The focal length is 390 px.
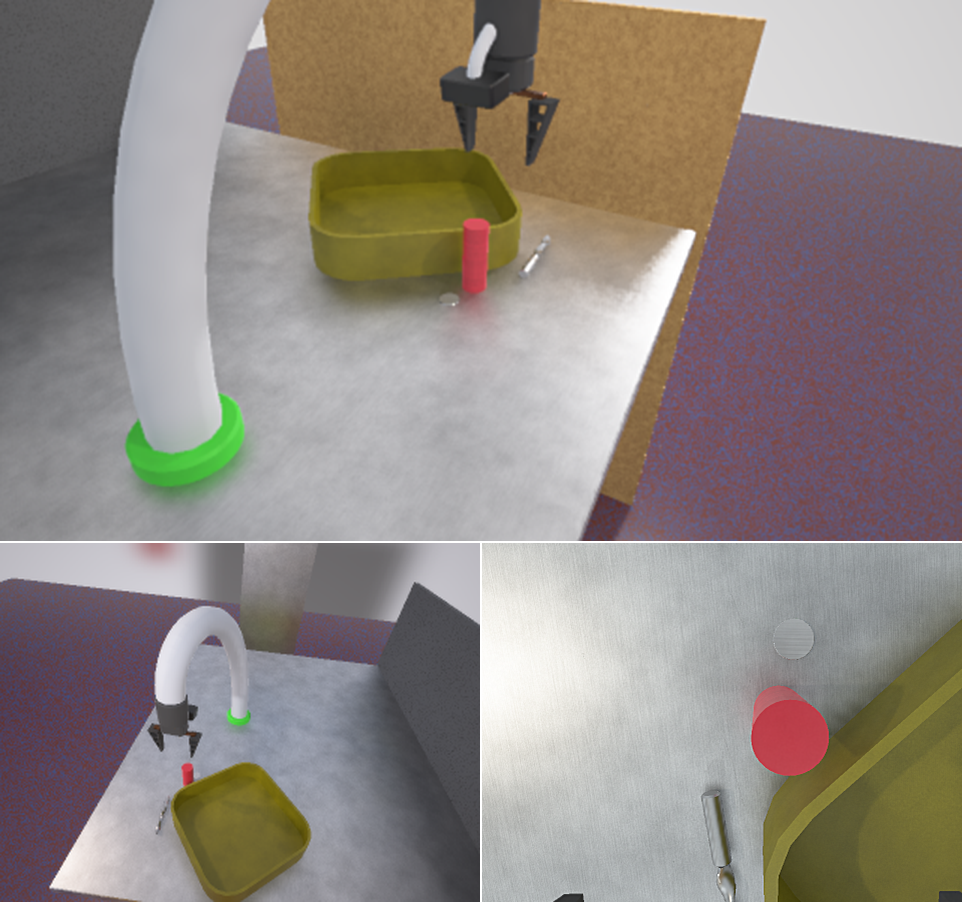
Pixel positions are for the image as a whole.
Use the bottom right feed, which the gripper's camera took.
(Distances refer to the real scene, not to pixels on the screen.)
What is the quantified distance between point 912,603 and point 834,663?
0.182 feet

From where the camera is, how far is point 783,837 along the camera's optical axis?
0.615ft

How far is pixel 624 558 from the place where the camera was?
0.233m

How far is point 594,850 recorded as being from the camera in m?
0.264

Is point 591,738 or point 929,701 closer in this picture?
point 929,701

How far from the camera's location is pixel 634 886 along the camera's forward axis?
26.6cm

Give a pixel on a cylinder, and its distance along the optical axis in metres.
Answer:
[788,732], 0.153 metres

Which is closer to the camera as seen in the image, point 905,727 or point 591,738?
point 905,727

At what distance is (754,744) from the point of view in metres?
0.155

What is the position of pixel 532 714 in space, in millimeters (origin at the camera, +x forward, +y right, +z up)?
(253, -119, 5)

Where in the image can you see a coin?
[793,639]

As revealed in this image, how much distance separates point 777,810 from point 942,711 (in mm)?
115

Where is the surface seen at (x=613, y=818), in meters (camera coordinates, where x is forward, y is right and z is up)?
(0.260, -0.070, -0.063)

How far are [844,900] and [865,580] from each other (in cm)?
20.0

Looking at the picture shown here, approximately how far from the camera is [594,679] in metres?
0.246

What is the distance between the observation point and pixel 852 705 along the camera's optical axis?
0.234 m

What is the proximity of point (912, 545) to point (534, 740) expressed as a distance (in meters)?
0.255

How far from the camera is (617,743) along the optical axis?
9.90 inches
